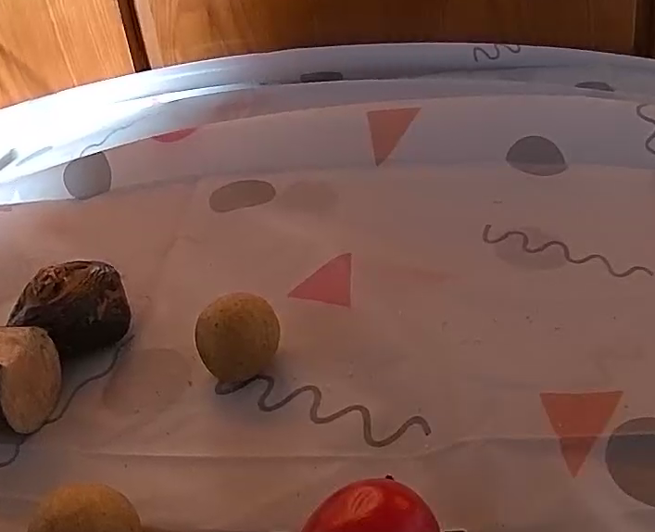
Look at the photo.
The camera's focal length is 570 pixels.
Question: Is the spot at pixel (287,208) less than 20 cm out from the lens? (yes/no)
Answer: No.

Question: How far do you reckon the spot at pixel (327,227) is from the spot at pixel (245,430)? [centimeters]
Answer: Around 10.6 cm.

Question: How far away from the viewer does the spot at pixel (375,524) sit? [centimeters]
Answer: Looks like 10.0 cm.

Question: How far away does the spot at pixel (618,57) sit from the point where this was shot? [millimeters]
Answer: That's 364 mm.

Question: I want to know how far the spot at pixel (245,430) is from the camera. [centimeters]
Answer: It's roughly 15.3 cm from the lens.

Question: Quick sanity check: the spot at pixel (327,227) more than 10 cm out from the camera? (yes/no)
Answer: Yes.

